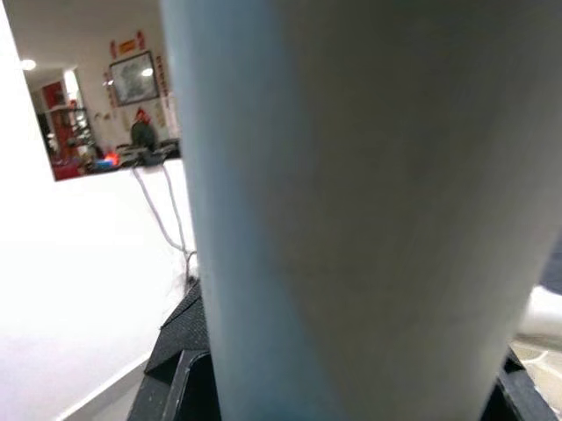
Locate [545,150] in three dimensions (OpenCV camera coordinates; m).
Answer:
(0.036, -0.008, 0.048)

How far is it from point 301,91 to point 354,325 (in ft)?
0.11

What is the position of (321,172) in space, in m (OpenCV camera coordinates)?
(0.005, -0.005, 0.047)

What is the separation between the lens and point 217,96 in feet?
0.16

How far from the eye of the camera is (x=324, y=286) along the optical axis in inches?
2.01

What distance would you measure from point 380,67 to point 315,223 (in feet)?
0.07

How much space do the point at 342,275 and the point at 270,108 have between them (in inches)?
0.99

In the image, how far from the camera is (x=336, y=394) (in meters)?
0.06

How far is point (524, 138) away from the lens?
4.6 cm

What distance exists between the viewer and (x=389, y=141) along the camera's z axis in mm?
45

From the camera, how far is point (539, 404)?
61mm

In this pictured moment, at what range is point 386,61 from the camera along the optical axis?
0.04m

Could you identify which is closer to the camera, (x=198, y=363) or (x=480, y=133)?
(x=480, y=133)

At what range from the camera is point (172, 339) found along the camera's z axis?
0.07 meters

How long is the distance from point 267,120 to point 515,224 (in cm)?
3.7

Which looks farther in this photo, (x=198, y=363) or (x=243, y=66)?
(x=198, y=363)

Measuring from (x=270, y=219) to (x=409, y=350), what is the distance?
2.9cm

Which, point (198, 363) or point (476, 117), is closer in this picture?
point (476, 117)

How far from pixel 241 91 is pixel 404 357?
4.6 cm

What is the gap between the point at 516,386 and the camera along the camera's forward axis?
0.207ft

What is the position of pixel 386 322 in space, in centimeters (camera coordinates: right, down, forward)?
(1.6, 1.7, 5.2)
